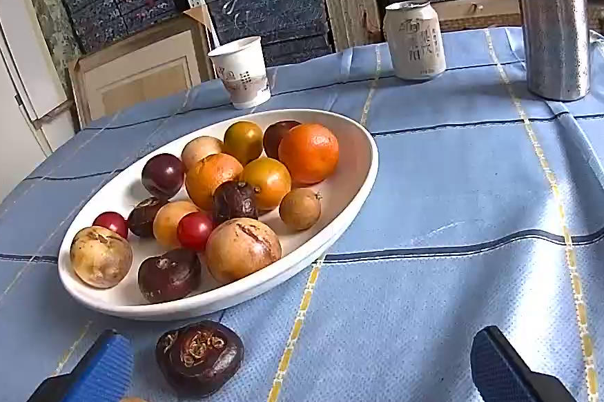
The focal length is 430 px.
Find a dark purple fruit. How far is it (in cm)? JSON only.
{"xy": [198, 357], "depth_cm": 20.0}
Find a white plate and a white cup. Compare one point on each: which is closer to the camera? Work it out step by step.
White plate: at (125, 189), depth ≈ 37.9 cm
White cup: at (237, 61), depth ≈ 51.0 cm
Compare the depths: 37.9 < 51.0
Closer to the camera: white plate
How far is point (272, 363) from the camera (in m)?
0.212
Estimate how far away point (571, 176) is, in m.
0.261
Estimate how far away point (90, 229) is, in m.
0.274
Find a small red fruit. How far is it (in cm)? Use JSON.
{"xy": [195, 226], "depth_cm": 27.0}
